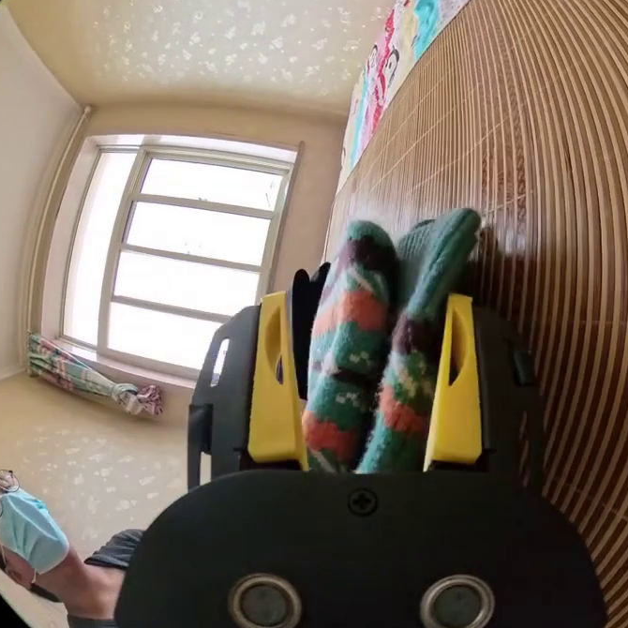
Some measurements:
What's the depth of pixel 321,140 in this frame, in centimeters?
The z-distance from the camera to pixel 321,140 is 183.7 cm.
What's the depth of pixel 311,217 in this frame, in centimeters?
The z-distance from the camera to pixel 311,217 is 189.1 cm.
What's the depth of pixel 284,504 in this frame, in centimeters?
The z-distance from the camera to pixel 284,504 is 4.7 cm.
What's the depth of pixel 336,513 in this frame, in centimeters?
The z-distance from the camera to pixel 336,513 is 4.5 cm.
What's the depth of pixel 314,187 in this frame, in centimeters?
The z-distance from the camera to pixel 314,187 is 187.4 cm.
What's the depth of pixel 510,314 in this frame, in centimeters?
The z-distance from the camera to pixel 510,314 is 15.9 cm.
